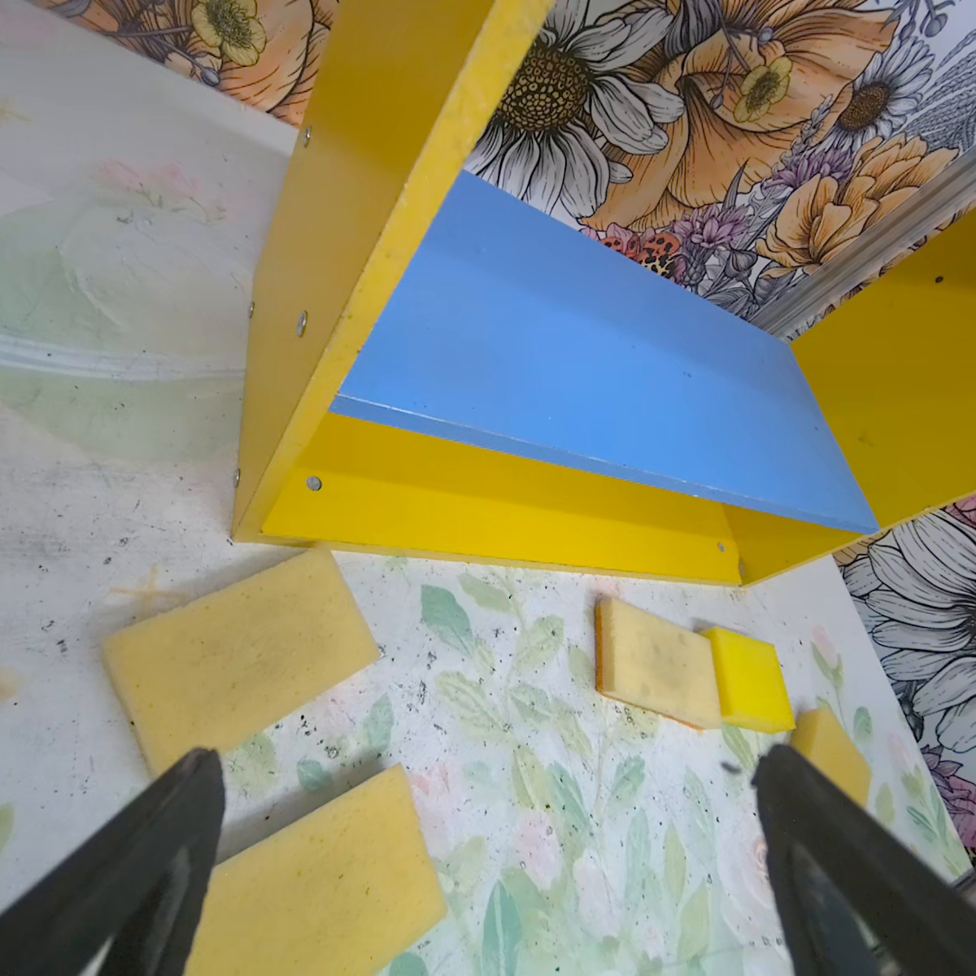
open gripper how much for the tan sponge at pixel (237, 660)? Report lengths in m. Just the number.
=> 0.069
depth of the tan sponge at pixel (237, 660)
Report lengths in m. Just the number.
=> 0.270
